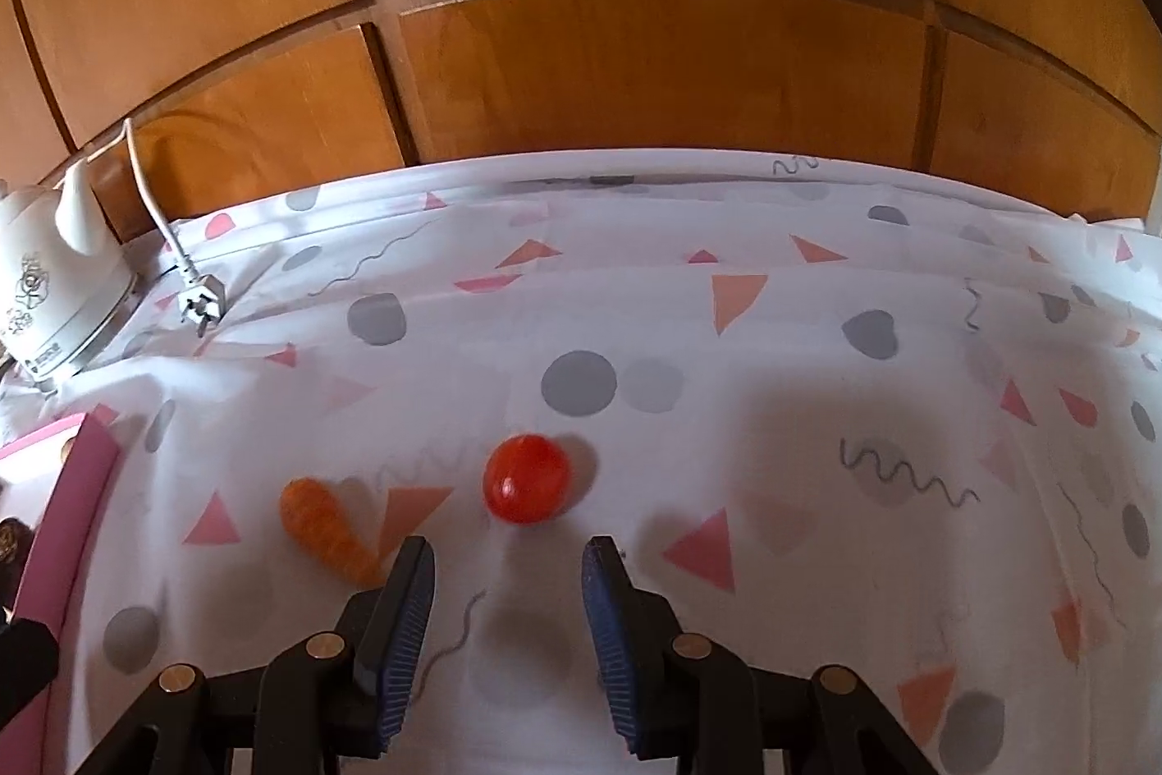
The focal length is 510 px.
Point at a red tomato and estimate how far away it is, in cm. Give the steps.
Position in the image: (528, 473)
Opposite edges: (518, 523), (535, 435)
Apparent size = sqrt((535 - 518)^2 + (523 - 435)^2) = 90 px
Real size: about 2.9 cm
Depth = focal length * real size / apparent size = 510 * 2.9 / 90 = 16.4 cm
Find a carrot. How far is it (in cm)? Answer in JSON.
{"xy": [314, 517], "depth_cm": 16.2}
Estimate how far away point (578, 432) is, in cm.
18.8
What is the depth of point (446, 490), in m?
0.180
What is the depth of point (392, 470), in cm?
19.0
